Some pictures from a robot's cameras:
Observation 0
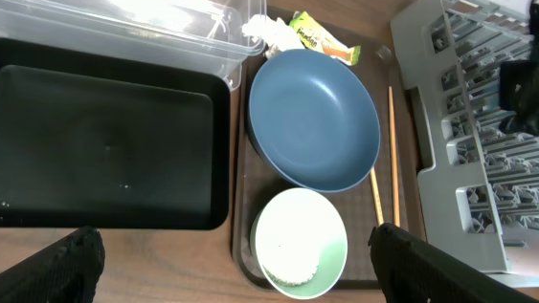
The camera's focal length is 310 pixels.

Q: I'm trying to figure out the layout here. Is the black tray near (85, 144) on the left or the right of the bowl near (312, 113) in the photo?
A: left
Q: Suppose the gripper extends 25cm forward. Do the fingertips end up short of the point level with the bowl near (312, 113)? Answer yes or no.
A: yes
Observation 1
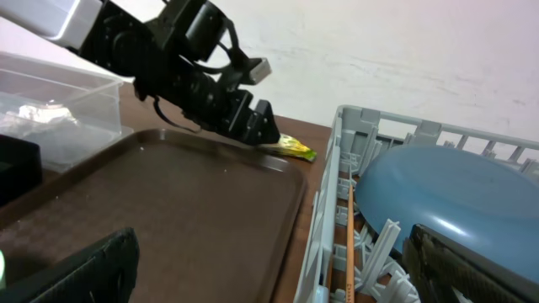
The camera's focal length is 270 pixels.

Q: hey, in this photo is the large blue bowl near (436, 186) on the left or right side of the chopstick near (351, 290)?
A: right
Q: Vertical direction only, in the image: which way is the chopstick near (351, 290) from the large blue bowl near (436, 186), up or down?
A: down
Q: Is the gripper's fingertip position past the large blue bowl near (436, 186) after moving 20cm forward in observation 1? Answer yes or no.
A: yes
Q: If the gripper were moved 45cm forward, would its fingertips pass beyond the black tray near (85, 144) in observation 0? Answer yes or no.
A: yes
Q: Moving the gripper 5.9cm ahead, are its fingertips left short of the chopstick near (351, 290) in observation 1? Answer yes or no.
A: yes
